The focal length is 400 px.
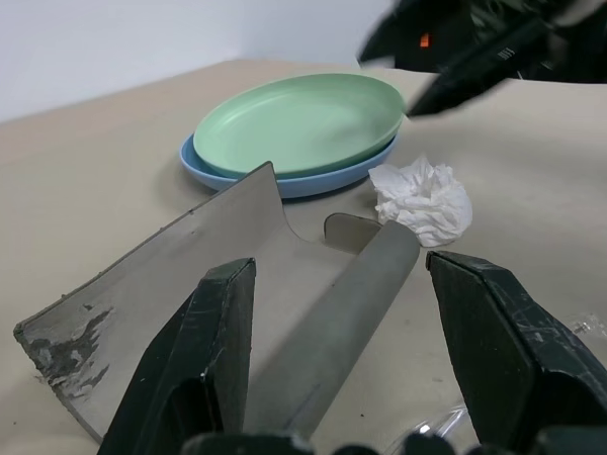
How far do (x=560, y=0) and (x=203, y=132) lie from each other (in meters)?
0.288

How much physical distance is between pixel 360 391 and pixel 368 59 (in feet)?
0.662

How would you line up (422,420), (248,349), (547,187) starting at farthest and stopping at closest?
1. (547,187)
2. (422,420)
3. (248,349)

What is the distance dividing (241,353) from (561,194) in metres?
0.281

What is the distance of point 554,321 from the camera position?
6.7 centimetres

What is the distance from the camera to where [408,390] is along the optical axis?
0.166 m

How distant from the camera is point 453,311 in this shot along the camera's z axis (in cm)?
9.0

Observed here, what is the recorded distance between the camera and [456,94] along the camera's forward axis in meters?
0.212

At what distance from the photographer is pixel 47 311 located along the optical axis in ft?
0.493

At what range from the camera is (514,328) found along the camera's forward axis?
0.066 metres

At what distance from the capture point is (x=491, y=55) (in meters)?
0.202

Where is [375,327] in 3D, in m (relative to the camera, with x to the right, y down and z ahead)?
(0.032, 0.045, 0.181)

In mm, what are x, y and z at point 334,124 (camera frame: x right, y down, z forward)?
(29, -97, 380)

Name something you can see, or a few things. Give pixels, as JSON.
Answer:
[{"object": "light blue plate", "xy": [281, 183]}]

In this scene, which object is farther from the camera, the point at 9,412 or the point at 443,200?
the point at 443,200

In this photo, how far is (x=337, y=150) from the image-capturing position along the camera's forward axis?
33.8 cm

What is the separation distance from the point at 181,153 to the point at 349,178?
0.494 feet

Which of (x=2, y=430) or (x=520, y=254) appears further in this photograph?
(x=520, y=254)
